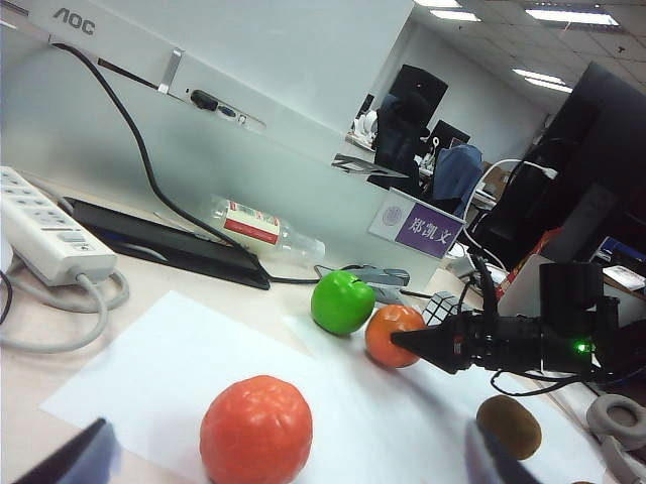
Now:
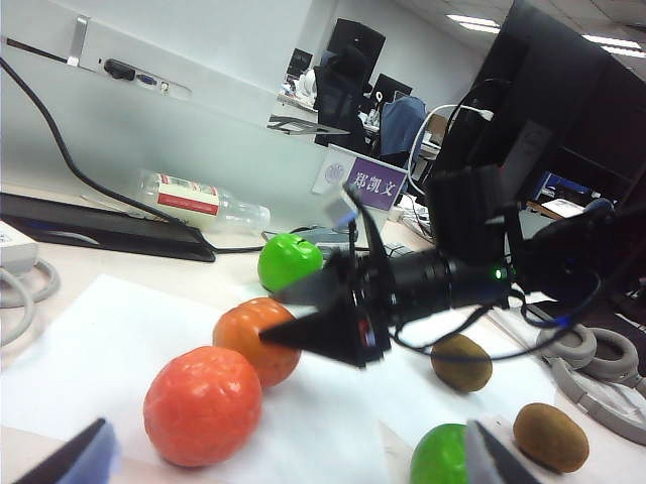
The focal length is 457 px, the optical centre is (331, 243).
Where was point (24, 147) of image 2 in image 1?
[112, 163]
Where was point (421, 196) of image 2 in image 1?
[475, 247]
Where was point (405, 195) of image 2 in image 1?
[457, 243]
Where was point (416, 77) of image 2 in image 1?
[474, 126]
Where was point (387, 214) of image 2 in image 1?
[439, 261]
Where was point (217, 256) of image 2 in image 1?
[271, 284]
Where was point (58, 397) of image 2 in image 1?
[120, 405]
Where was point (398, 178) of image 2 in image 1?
[454, 228]
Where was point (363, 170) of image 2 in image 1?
[421, 216]
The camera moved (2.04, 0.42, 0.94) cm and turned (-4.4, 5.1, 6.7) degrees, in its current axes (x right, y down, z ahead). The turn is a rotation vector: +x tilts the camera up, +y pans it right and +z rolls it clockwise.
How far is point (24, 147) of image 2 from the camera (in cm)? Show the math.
Match in image 1: (112, 163)
Lens distortion: small
Corrected for the turn = (112, 163) rotated by (4.4, -5.1, -6.7) degrees = (45, 152)
Parallax in x = 45 - 24 = 21 px
Pixels from centre = 45 - 331 = -286 px
Depth = (focal length * move right - pixels from centre * move ahead) / parallax = (457 * 2.04 - (-286) * 0.94) / 21 = (932.28 - (-268.84)) / 21 = 1201.12 / 21 = 57.2 cm
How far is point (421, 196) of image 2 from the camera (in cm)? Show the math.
Match in image 1: (475, 247)
Lens distortion: small
Corrected for the turn = (475, 247) rotated by (4.4, -5.1, -6.7) degrees = (429, 198)
Parallax in x = 429 - 421 = 8 px, too small to triangulate
Depth ~ 119.6 cm
